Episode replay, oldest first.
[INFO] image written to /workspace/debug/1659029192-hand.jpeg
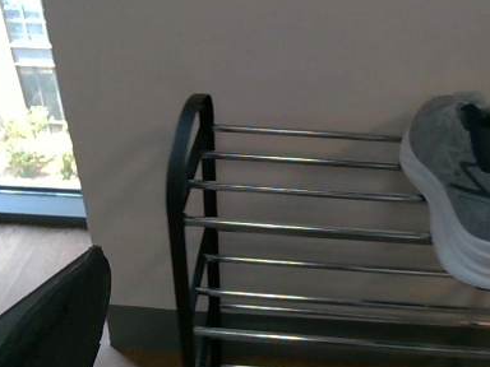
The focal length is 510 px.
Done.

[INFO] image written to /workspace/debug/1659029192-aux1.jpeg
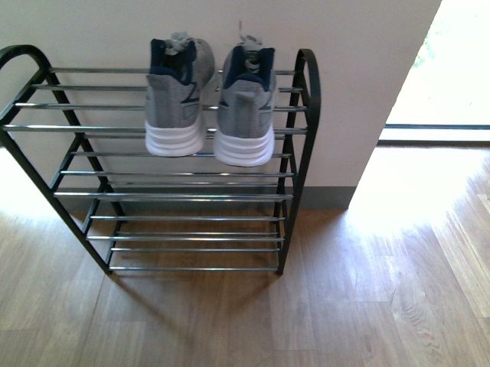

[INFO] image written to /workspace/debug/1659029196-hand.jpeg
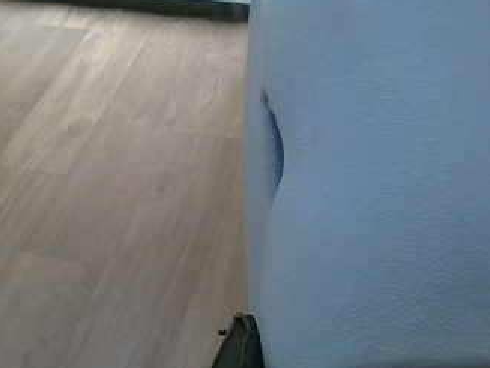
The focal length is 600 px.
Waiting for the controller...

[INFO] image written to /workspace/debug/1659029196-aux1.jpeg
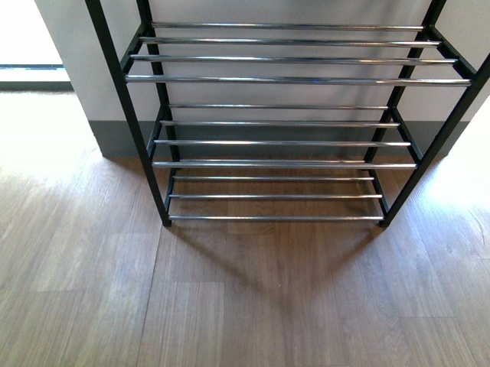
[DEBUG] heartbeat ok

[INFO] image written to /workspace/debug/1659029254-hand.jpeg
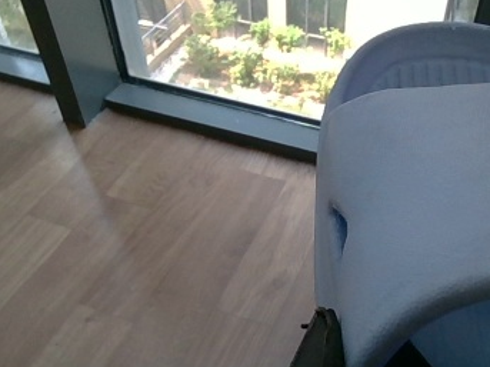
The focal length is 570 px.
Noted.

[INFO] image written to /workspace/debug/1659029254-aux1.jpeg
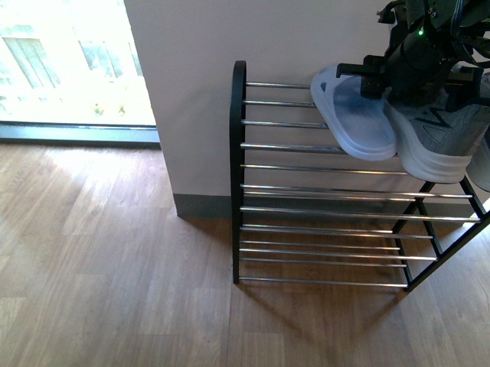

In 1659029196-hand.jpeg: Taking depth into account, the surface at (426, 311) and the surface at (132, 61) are 94.4 centimeters apart.
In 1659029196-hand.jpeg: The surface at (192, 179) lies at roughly 77.7 centimeters from the camera.
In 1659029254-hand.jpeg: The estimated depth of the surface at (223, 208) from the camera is 111.1 centimeters.
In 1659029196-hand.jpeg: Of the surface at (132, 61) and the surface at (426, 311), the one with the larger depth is the surface at (132, 61).
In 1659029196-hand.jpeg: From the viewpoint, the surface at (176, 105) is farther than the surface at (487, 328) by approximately 81.4 centimeters.
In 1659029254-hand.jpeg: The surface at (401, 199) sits 9.6 centimeters from the camera.
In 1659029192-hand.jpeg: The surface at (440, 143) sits 39.3 centimeters from the camera.
